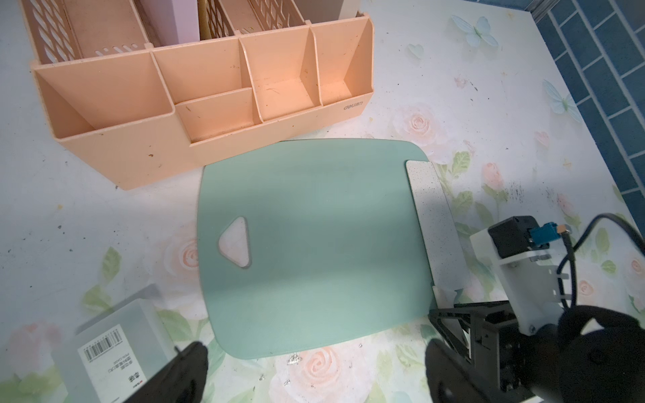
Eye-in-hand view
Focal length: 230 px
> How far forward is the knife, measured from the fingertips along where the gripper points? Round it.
9 inches
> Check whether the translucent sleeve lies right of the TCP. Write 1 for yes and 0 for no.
0
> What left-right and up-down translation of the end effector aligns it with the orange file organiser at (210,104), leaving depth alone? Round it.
Left: 4 inches and up: 3 inches
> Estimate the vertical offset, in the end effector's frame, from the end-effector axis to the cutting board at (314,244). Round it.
Down: 3 inches
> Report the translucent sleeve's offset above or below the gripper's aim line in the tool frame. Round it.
Down: 4 inches
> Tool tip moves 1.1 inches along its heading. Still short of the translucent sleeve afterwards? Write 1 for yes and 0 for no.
1
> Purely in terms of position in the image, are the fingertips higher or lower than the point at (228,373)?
Higher
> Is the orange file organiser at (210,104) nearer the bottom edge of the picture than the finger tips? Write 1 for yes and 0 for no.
0
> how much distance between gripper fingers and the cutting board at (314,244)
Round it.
7 inches
